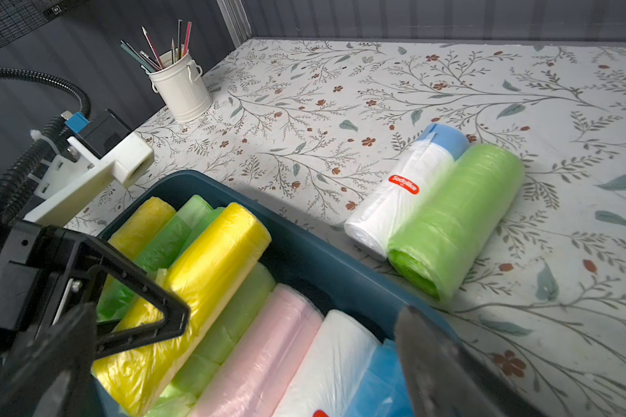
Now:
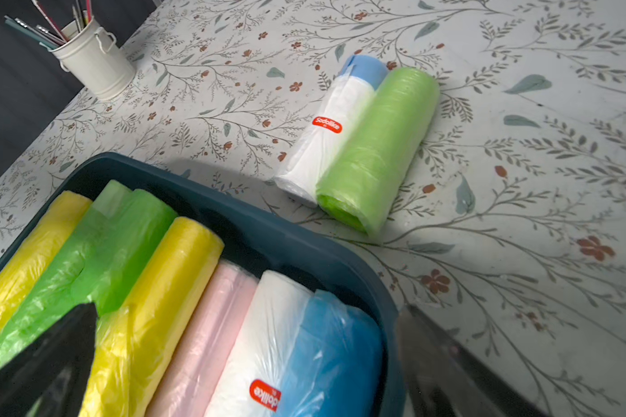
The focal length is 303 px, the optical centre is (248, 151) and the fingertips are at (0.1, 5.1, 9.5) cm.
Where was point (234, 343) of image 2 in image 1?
[297, 370]
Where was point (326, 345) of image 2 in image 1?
[396, 393]
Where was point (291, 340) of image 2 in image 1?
[356, 381]
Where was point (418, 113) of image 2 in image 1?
[501, 191]
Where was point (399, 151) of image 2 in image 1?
[479, 223]
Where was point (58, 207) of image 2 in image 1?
[147, 210]
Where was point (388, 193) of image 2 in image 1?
[464, 262]
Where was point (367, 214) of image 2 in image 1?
[442, 277]
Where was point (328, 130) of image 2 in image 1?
[405, 190]
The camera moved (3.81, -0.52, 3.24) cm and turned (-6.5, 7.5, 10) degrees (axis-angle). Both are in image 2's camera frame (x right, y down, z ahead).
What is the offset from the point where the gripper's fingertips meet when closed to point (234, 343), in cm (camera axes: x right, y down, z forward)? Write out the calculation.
Same point in image 1: (297, 370)
Lens distortion: small
Without the rotation = (297, 370) rotated by (6.5, -7.5, -10) degrees = (286, 311)
Disparity in x = 286 - 234 = 52 px
Pixels from centre = 286 - 248 = 38 px
Depth = (focal length × move right - pixels from centre × move ahead) / disparity = (303 × 3.81 - 38 × 3.24) / 52 = (1154.43 - 123.12) / 52 = 1031.31 / 52 = 19.8 cm
Right of the camera ≈ -0.9 cm
Down from the camera ≈ 11.8 cm
Offset = (right, down, depth) - fingertips = (-0.9, 11.8, 19.8) - (0.1, 5.1, 9.5) = (-1.0, 6.7, 10.3) cm
Between the fingers? no
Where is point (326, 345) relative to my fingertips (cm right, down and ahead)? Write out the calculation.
Same point in image 1: (396, 393)
Lens distortion: small
Without the rotation = (396, 393) rotated by (6.5, -7.5, -10) degrees = (373, 308)
Disparity in x = 373 - 326 = 47 px
Pixels from centre = 373 - 248 = 125 px
Depth = (focal length × move right - pixels from centre × move ahead) / disparity = (303 × 3.81 - 125 × 3.24) / 47 = (1154.43 - 405) / 47 = 749.43 / 47 = 15.9 cm
Right of the camera ≈ 4.1 cm
Down from the camera ≈ 9.6 cm
Offset = (right, down, depth) - fingertips = (4.1, 9.6, 15.9) - (0.1, 5.1, 9.5) = (4.0, 4.5, 6.4) cm
Between the fingers? no
